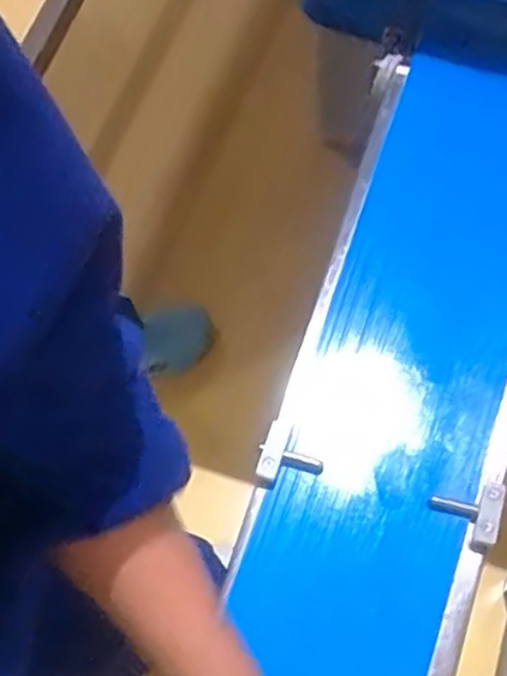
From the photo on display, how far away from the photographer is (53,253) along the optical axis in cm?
29.7

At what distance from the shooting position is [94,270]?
30.3cm

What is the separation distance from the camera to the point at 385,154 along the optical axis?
930 mm

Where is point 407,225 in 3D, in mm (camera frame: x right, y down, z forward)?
(183, -124, 991)

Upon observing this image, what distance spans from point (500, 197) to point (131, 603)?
0.657 meters

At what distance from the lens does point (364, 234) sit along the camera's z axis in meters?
1.024

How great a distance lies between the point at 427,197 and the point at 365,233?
100mm

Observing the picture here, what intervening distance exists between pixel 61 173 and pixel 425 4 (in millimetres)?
621

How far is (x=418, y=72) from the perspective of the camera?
2.573 feet

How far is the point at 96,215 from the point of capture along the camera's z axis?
0.286m

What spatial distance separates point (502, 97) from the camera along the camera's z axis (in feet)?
2.496

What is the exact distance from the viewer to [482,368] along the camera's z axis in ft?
3.353

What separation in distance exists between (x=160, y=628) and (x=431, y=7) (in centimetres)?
63.9

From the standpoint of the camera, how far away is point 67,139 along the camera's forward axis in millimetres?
266

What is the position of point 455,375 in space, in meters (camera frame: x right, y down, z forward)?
(0.264, 0.055, 1.044)

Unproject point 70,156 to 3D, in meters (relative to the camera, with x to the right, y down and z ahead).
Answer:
(-0.058, -0.054, 0.271)
